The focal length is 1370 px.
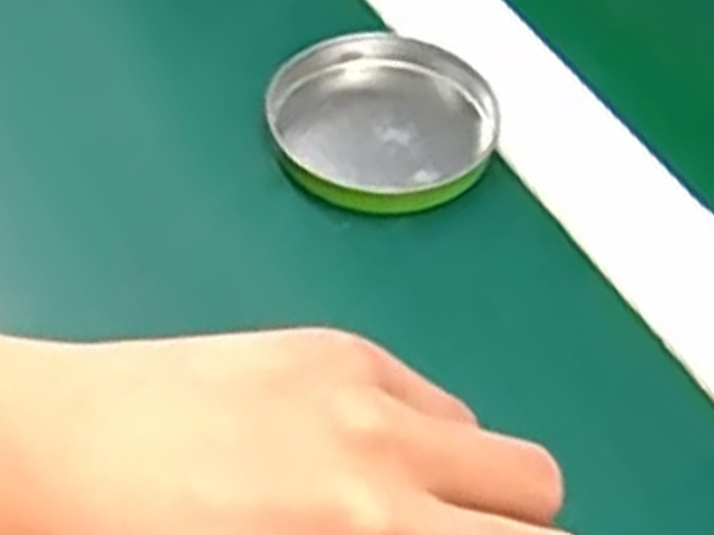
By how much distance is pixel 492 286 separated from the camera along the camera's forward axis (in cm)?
37.3

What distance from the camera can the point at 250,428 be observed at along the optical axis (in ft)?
0.80

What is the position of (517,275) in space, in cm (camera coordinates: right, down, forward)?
(4.4, 0.2, 37.4)

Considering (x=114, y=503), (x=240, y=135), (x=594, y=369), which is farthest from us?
(x=240, y=135)

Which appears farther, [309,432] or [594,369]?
[594,369]

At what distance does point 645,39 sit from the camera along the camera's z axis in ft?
4.42

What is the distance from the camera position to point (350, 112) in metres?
0.41

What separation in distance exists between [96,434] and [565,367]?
0.487 ft

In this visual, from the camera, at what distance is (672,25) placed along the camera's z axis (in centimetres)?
133.4

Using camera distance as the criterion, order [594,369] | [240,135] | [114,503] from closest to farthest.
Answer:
[114,503] < [594,369] < [240,135]

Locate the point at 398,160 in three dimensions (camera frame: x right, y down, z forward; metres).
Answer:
(0.012, -0.031, 0.397)

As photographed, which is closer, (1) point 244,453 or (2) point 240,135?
(1) point 244,453

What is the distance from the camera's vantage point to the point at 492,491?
25.5cm

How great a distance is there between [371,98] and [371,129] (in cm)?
1.5

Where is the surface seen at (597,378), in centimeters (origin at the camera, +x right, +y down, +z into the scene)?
(6.2, 2.9, 35.5)

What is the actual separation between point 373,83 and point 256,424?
0.19 m

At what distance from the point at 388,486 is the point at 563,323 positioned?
0.14 m

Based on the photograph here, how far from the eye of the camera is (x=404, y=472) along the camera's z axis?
0.24 m

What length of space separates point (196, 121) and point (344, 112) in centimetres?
4.4

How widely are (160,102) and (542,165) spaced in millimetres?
115

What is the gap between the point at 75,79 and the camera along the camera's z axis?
411 mm

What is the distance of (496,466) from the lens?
0.26 m
